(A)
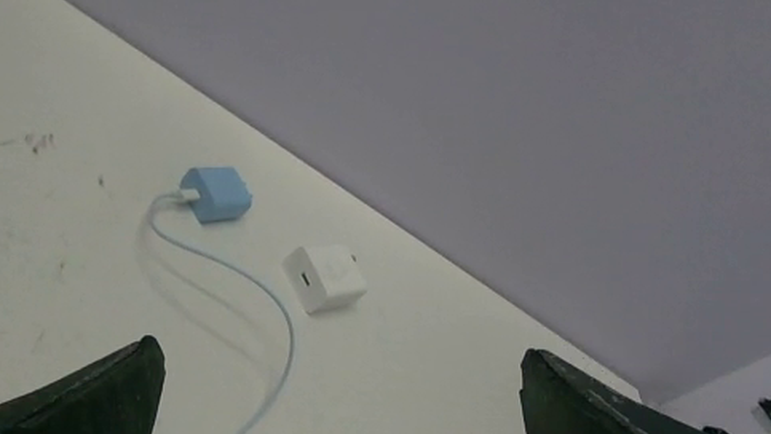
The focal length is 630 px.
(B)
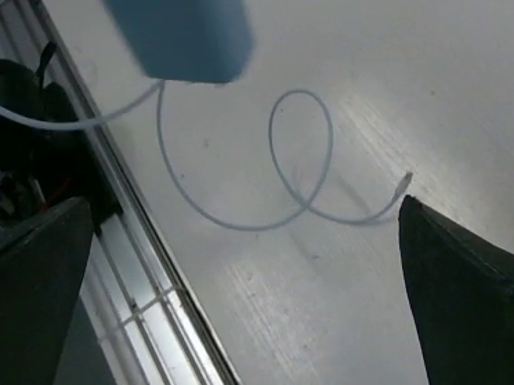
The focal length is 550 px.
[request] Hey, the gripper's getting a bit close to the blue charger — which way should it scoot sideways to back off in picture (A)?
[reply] right
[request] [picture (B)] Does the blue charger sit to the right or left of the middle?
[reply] left
